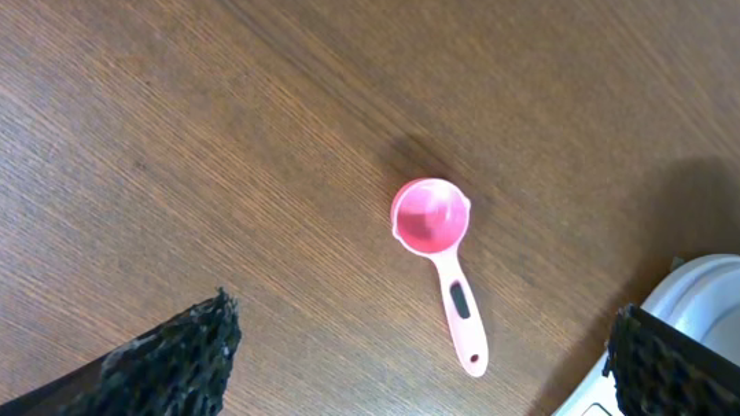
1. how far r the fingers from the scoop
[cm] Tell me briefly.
Estimated at 18.9 cm.
